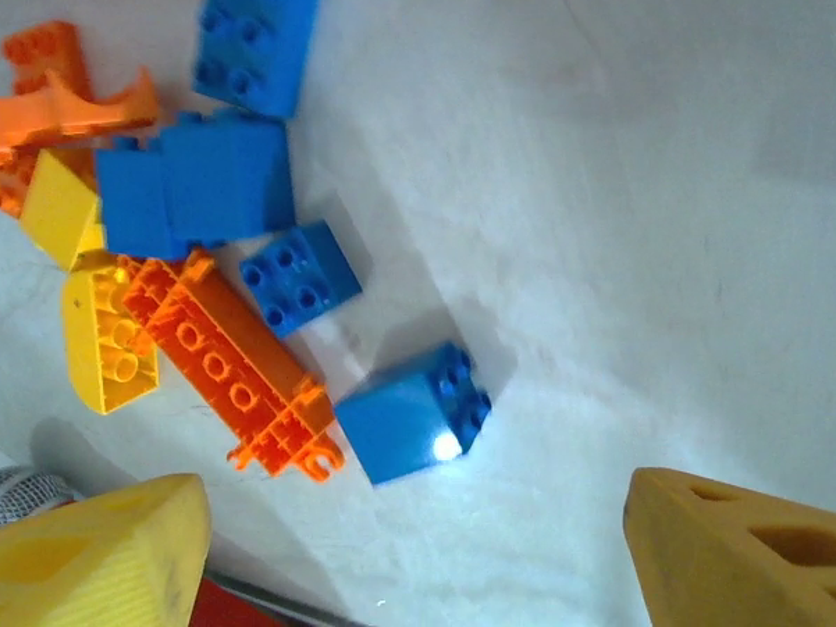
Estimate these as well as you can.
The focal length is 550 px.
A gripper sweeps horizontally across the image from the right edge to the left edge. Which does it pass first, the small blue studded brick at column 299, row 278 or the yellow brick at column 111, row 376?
The small blue studded brick.
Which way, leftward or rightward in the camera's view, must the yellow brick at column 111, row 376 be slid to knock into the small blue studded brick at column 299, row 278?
Rightward.
